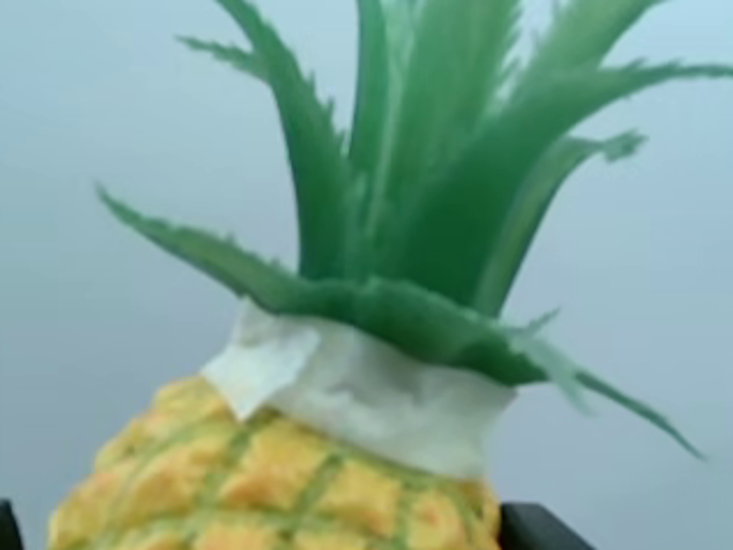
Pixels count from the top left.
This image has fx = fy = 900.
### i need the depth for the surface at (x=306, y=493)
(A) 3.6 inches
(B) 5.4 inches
A

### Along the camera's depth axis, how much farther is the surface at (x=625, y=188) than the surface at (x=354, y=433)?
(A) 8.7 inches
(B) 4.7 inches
A

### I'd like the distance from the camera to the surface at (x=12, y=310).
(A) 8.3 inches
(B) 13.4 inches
B

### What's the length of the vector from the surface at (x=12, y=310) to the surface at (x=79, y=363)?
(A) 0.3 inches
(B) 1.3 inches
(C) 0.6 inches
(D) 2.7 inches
B

